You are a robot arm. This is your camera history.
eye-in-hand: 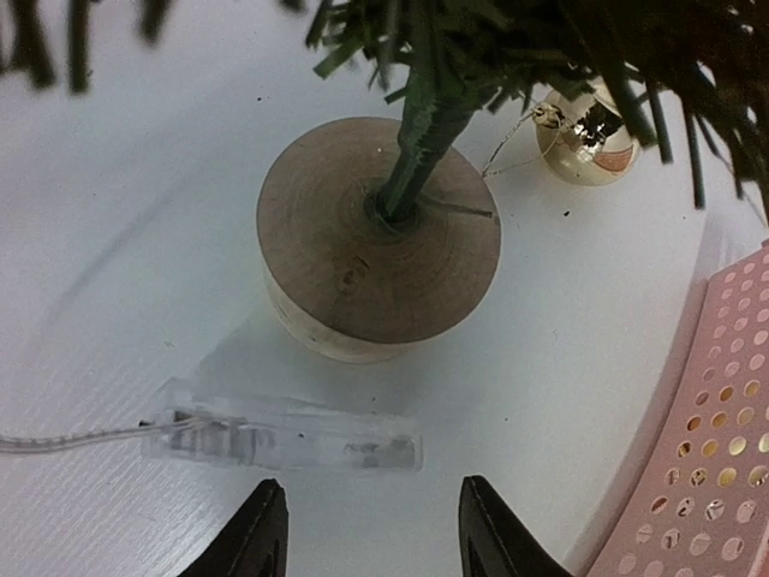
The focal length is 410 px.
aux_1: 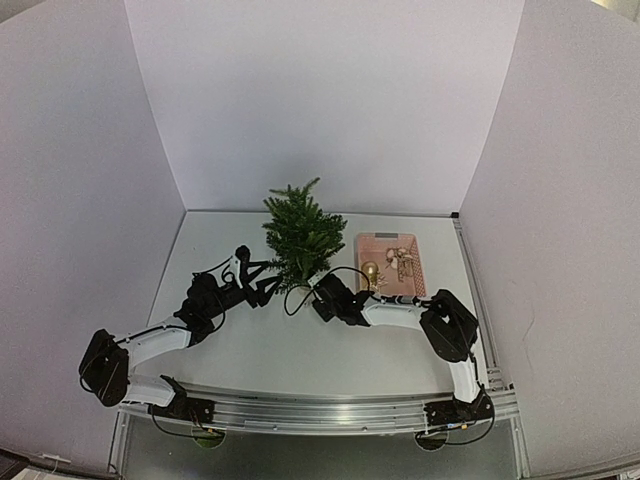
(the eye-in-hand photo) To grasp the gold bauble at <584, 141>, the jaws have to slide right.
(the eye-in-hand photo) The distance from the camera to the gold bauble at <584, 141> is 17.2 cm.
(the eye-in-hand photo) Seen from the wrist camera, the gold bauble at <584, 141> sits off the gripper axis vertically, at 7.5 cm up.
